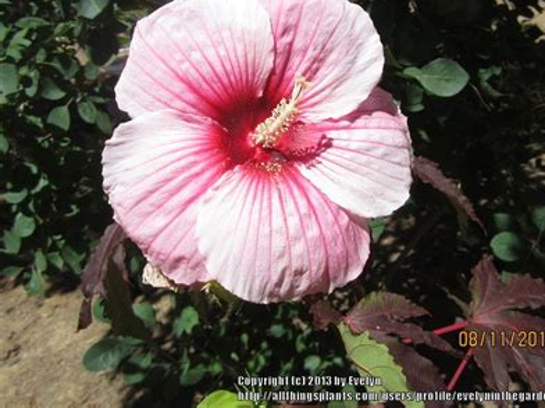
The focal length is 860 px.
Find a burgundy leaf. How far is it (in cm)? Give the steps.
Position in the image: (392, 319)
Edges: (355, 306), (459, 353)
Apparent span = √((459 - 355)² + (353 - 306)²) = 114 px
Actual span ≈ 8.8 cm
Depth = focal length · actual span / apparent span = 860 · 8.8 / 114 = 66.4 cm
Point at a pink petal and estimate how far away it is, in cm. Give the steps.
Position in the image: (163, 185)
Edges: (160, 111), (171, 279)
Apparent span = √((171 - 160)² + (279 - 111)²) = 168 px
Actual span ≈ 10.2 cm
Depth = focal length · actual span / apparent span = 860 · 10.2 / 168 = 52.2 cm
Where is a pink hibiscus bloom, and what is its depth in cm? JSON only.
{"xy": [256, 138], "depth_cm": 57.6}
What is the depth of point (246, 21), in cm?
54.4
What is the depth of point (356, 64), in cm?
55.9
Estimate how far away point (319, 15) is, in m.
0.552
